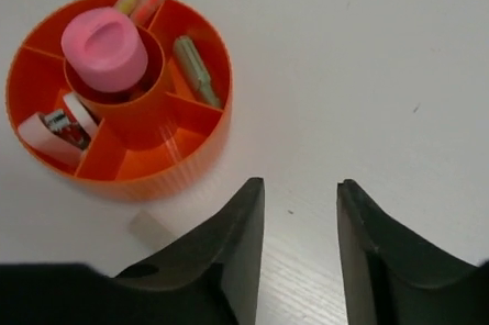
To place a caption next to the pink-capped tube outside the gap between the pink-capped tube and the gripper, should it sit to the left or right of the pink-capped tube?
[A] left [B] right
A
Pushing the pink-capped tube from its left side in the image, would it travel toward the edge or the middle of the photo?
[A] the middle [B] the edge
A
